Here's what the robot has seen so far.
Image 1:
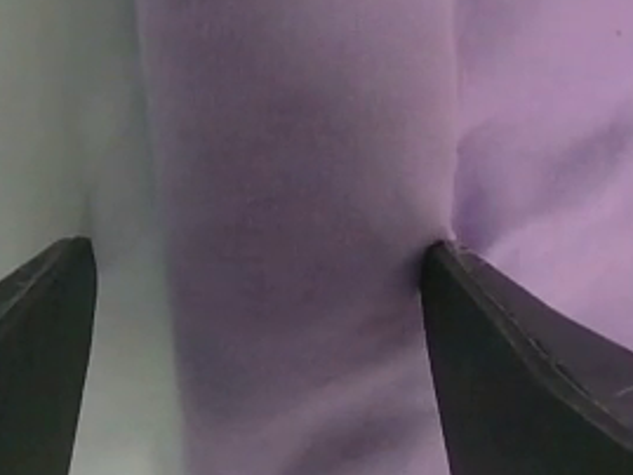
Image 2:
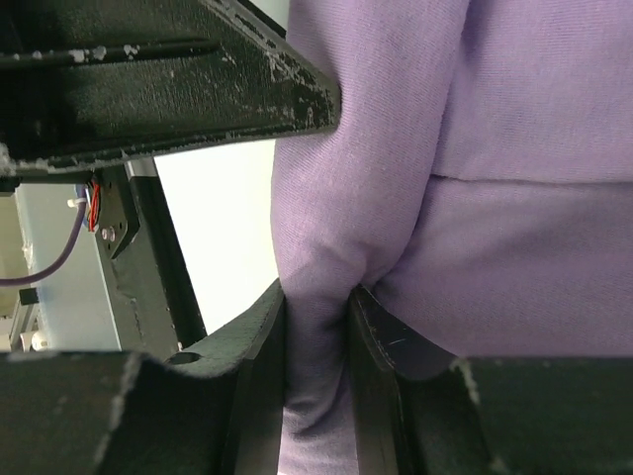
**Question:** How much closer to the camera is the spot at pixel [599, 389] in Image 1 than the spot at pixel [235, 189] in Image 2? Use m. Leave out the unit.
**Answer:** 0.131

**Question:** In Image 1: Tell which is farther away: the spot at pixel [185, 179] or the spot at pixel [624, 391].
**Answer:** spot at pixel [185, 179]

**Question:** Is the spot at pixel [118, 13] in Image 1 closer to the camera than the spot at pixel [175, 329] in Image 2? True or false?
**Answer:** true

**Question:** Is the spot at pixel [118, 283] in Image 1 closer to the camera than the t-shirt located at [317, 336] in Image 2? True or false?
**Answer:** false

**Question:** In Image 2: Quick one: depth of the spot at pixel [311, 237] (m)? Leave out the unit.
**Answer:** 0.117

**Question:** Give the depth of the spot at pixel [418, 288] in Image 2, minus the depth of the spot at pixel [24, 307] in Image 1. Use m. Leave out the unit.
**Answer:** 0.021

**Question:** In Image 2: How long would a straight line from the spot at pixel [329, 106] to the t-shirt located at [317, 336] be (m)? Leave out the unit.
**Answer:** 0.071

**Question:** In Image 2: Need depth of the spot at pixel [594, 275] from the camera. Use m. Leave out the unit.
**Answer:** 0.098

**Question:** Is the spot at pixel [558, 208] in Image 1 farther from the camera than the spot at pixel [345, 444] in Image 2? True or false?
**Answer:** true

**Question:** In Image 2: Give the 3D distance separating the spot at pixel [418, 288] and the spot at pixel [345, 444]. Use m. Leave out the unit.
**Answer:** 0.066

